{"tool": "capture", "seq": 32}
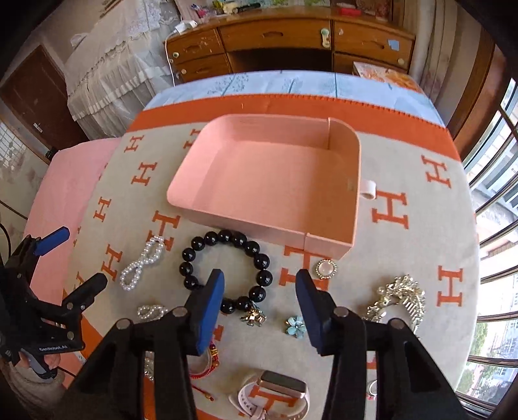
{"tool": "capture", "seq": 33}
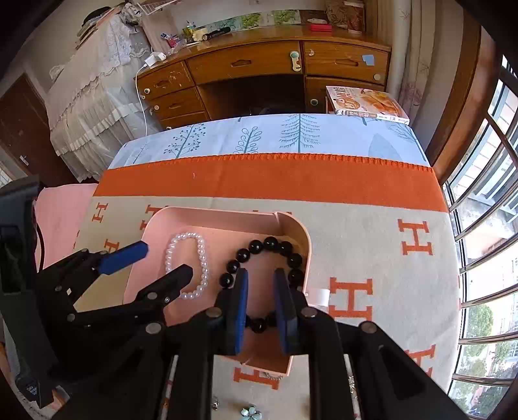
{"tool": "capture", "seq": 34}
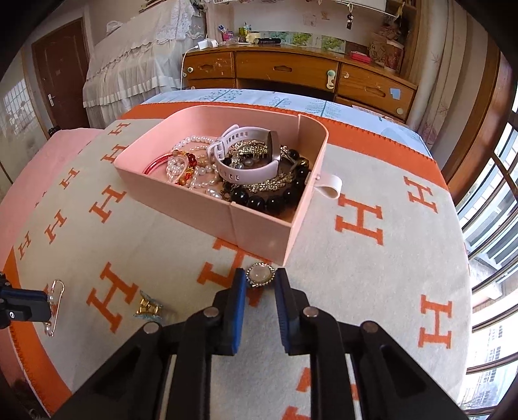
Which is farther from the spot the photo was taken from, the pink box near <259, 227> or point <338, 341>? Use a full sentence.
Between the pink box near <259, 227> and point <338, 341>, the more distant from the lens is the pink box near <259, 227>.
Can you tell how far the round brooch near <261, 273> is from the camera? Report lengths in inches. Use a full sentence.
The z-distance from the camera to the round brooch near <261, 273> is 5.0 in.
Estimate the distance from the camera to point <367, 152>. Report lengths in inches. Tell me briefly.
The camera sees point <367, 152> at a depth of 8.6 in.
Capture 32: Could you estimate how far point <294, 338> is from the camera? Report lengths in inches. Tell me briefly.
Looking through the camera, point <294, 338> is about 6.1 in away.
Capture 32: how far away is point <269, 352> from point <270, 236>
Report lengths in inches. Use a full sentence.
Measured point to point, point <270, 236> and point <269, 352> are 4.4 in apart.
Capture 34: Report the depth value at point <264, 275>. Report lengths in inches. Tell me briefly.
The distance from the camera to point <264, 275> is 5.0 in.
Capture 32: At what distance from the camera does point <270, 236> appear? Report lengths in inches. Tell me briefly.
The distance between the lens and point <270, 236> is 6.7 in.
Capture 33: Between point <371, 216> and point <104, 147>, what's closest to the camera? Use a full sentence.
In the comparison between point <371, 216> and point <104, 147>, the closer to the camera is point <371, 216>.
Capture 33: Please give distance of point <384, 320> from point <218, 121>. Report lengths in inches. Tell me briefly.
Between point <384, 320> and point <218, 121>, the distance is 16.2 in.
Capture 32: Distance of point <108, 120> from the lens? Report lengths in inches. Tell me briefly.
Point <108, 120> lies at roughly 44.4 in from the camera.
